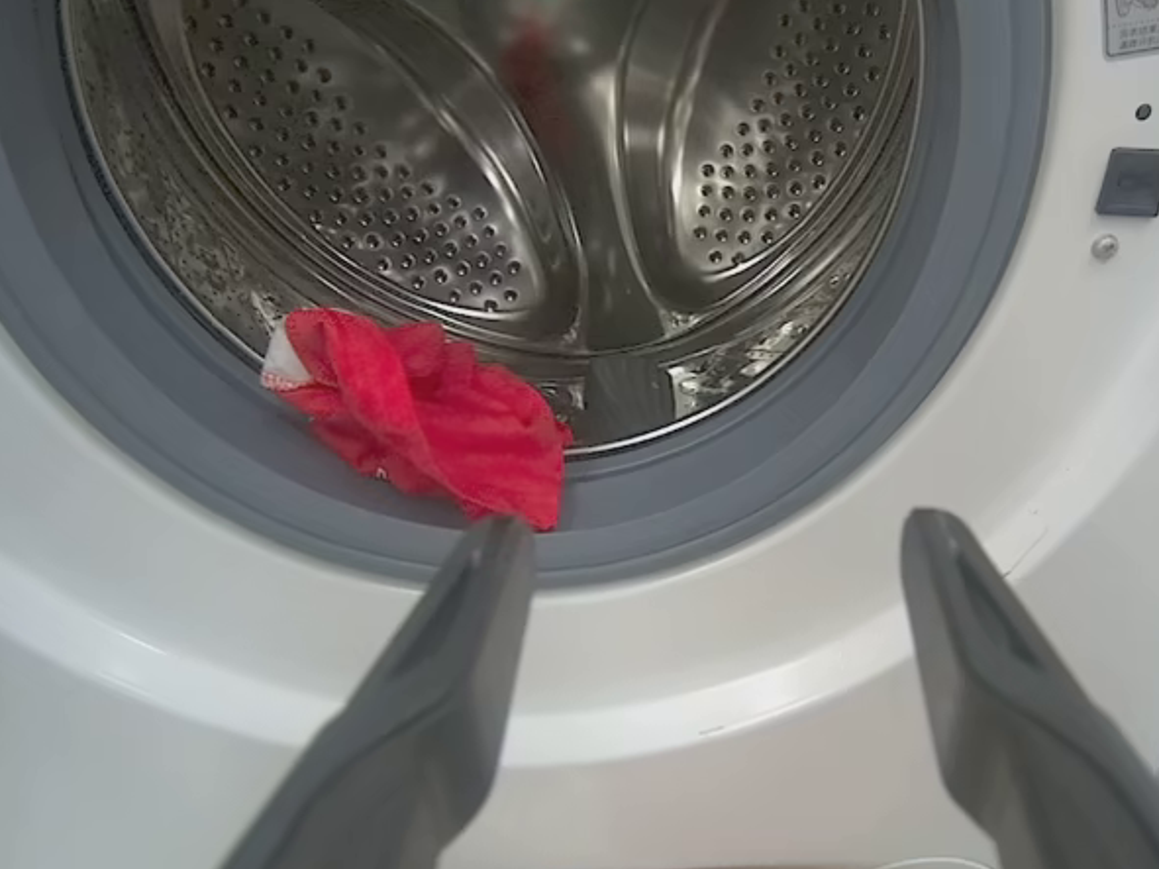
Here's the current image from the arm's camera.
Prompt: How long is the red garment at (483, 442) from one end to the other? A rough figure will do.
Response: 4 inches

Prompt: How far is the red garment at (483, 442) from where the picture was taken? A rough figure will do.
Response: 15 inches

